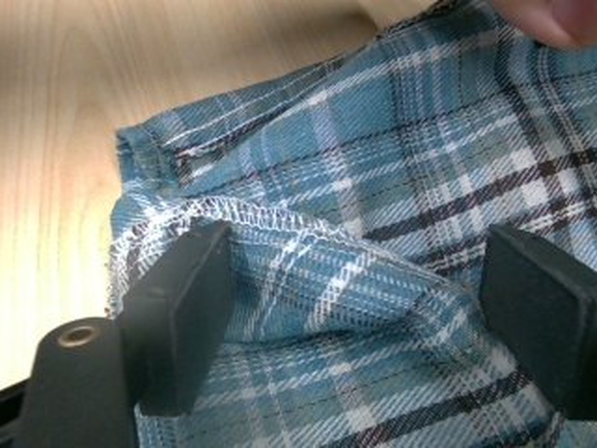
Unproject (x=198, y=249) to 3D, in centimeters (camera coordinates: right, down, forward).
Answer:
(-1.9, 0.5, 7.9)

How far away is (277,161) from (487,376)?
7.6 cm

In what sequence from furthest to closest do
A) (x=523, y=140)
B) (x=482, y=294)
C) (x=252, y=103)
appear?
(x=252, y=103)
(x=523, y=140)
(x=482, y=294)

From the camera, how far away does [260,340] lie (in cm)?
9.5

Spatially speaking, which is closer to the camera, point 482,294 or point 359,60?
point 482,294

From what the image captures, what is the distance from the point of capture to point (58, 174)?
0.139 metres

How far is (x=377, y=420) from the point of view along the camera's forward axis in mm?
91

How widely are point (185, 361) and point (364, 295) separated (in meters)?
0.045

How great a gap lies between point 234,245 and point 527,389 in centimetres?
7.0

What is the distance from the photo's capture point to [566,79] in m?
0.121

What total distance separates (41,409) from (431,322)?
0.257 feet

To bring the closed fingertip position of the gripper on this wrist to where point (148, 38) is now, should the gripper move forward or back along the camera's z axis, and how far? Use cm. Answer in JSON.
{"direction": "forward", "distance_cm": 5.3}

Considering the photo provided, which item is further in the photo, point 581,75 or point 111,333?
point 581,75

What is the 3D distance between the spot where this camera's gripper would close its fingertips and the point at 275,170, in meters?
0.030

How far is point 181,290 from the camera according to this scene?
0.067 meters

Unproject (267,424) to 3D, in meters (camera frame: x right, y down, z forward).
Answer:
(-0.007, 0.047, 0.095)

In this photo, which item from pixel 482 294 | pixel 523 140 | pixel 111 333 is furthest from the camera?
pixel 523 140

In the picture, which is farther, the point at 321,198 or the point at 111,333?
the point at 321,198

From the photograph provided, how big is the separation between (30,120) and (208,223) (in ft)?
0.338

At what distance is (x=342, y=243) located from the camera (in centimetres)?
10.0

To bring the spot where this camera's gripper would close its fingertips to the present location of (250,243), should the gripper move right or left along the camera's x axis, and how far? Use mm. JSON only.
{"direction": "left", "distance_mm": 26}

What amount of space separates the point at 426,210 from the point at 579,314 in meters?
0.052

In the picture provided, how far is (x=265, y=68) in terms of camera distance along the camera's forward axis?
15.3cm

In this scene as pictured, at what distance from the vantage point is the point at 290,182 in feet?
0.368

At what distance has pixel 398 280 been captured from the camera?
3.82 inches

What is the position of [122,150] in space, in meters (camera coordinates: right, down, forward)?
(-0.053, -0.022, 0.125)

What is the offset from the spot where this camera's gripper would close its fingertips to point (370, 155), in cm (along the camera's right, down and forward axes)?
(0.5, -2.5, 0.0)
